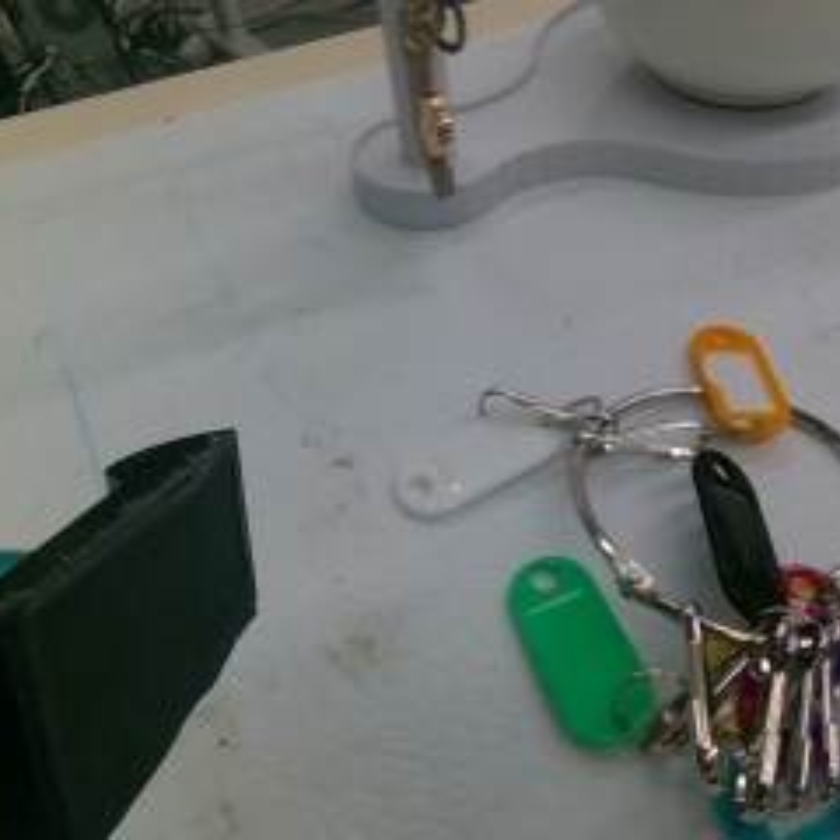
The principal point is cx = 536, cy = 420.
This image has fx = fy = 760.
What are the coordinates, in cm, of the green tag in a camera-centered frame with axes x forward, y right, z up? (17.4, 1.1, -5.5)
